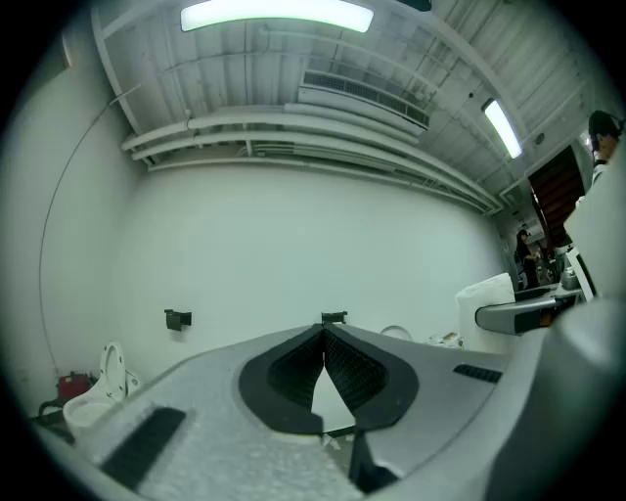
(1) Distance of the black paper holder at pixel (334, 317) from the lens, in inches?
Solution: That's 41.0 in.
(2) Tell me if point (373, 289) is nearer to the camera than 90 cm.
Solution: nope
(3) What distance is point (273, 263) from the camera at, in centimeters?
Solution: Approximately 112.5 cm.
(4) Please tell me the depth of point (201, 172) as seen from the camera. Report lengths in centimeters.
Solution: It's 124.5 cm away.
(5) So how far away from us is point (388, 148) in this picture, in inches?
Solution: Approximately 49.4 in.
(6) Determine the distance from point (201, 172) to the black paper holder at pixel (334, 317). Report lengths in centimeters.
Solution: That's roughly 191.0 cm.
